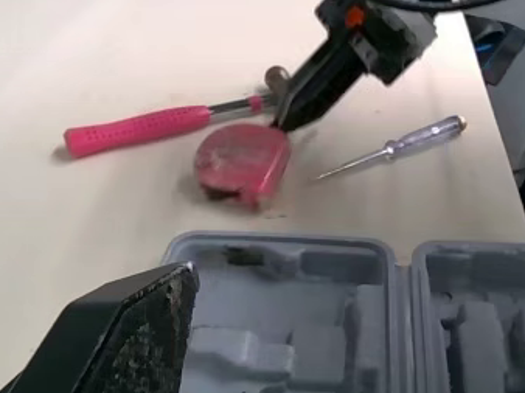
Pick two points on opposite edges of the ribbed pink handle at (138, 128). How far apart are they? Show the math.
Physical size ≈ 9.8 cm
Opposite edges: (65, 145), (210, 112)
Size in the image = √((210 - 65)² + (145 - 112)²) = 149 px
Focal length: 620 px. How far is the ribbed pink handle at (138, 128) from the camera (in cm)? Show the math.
Depth = focal length · physical size / size in the image = 620 · 9.8 / 149 = 40.8 cm
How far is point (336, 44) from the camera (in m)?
0.36
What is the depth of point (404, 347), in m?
0.27
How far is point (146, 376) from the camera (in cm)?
7.8
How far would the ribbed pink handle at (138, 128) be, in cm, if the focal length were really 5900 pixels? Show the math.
Depth = focal length · physical size / size in the image = 5900 · 9.8 / 149 = 388.1 cm
